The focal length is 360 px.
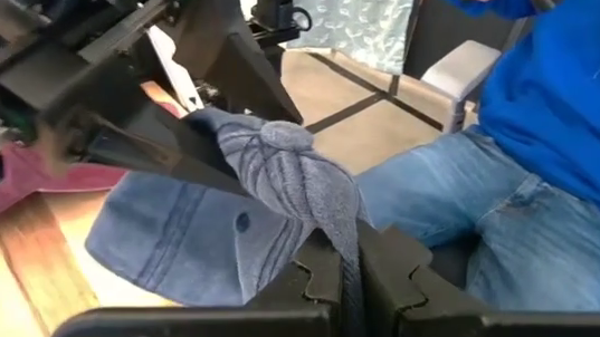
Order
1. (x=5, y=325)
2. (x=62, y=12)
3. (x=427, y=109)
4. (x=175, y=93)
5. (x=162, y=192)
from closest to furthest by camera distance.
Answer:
1. (x=62, y=12)
2. (x=162, y=192)
3. (x=5, y=325)
4. (x=175, y=93)
5. (x=427, y=109)

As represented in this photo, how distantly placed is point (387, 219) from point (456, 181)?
0.15 meters

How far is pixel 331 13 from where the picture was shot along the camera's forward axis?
2408mm

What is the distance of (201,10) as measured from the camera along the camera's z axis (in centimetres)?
16.1

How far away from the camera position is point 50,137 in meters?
0.12

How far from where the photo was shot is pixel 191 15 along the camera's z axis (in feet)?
0.55

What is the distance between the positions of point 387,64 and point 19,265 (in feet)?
7.36

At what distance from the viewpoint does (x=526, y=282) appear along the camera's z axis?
548 mm

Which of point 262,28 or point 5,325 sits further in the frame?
point 262,28

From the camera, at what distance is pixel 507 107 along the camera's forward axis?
69.1 centimetres

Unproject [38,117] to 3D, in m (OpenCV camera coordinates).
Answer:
(-0.077, -0.015, 0.110)

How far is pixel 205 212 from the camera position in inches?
6.56

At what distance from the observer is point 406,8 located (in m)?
2.04

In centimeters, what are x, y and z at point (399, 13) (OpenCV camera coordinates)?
(58.0, -90.1, 208.4)

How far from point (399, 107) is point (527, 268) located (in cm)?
158.8

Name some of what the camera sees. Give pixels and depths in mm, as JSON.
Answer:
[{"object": "brim", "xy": [170, 248], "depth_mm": 169}, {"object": "seated person", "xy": [560, 137], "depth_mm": 614}]

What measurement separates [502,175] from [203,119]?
0.65 metres

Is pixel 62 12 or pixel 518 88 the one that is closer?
pixel 62 12
